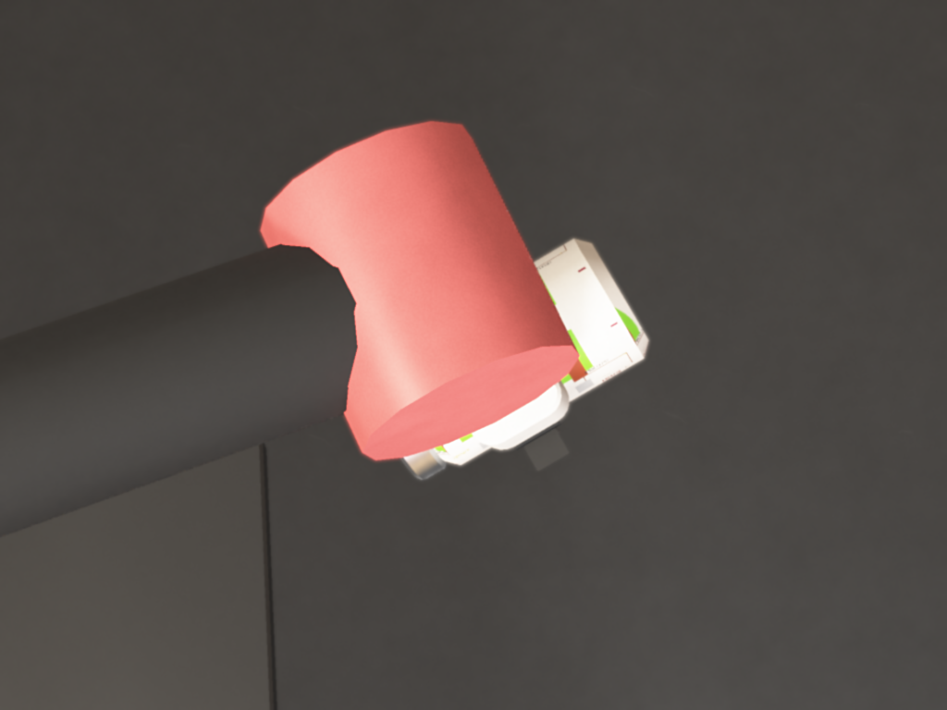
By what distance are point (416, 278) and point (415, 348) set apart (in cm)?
2.4

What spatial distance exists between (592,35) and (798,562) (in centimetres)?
55.0

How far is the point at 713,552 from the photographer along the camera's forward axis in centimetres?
191.2

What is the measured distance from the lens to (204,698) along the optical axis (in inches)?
43.31

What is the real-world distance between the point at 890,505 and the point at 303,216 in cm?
129.3

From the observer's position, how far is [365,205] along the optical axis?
0.714 metres

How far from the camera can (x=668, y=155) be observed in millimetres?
2024

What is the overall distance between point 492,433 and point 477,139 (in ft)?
3.879

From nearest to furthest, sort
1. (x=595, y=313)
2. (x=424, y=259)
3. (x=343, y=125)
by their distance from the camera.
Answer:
(x=424, y=259) → (x=595, y=313) → (x=343, y=125)

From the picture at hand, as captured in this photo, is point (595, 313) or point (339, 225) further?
point (595, 313)

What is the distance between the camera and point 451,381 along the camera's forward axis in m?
0.697

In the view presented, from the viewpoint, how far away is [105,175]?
201.5cm

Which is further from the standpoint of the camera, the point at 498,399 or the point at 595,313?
the point at 595,313

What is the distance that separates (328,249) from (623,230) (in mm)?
1301

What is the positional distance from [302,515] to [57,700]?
32.43 inches

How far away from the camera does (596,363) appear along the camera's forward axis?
37.21 inches

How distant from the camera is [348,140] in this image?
202.7 cm

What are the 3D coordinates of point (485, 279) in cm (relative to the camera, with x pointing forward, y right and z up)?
(71.1, 0.4, 2.5)

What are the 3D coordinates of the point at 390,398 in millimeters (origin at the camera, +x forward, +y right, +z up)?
(704, -28, -15)

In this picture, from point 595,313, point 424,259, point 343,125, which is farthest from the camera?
point 343,125

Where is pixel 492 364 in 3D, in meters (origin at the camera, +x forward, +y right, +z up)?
(0.701, 0.006, -0.003)

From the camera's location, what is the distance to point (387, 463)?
1.935m
